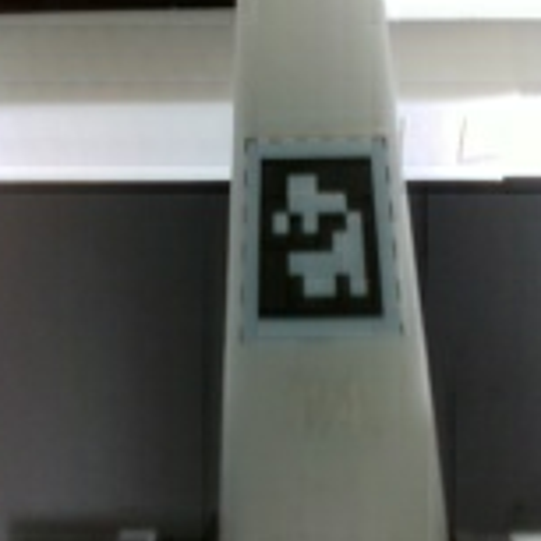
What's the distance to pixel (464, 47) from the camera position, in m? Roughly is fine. 0.18 m.
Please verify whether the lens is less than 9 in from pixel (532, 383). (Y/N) N.
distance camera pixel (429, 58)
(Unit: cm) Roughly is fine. 18 cm.
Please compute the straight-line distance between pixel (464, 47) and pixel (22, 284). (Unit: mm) 222 mm.
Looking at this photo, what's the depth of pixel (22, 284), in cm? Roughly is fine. 29 cm.
